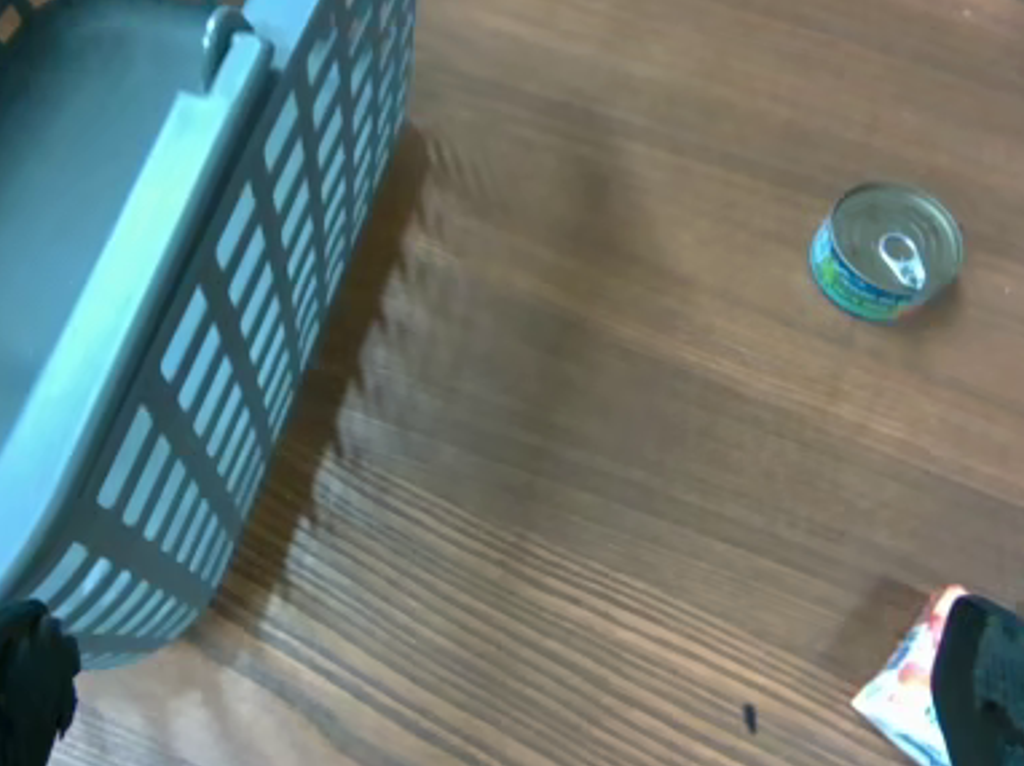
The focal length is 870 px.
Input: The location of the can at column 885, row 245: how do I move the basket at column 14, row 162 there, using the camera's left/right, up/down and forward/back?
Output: 47.7 cm right; 4.5 cm down; 0.8 cm forward
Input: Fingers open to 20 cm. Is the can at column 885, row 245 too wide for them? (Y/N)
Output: N
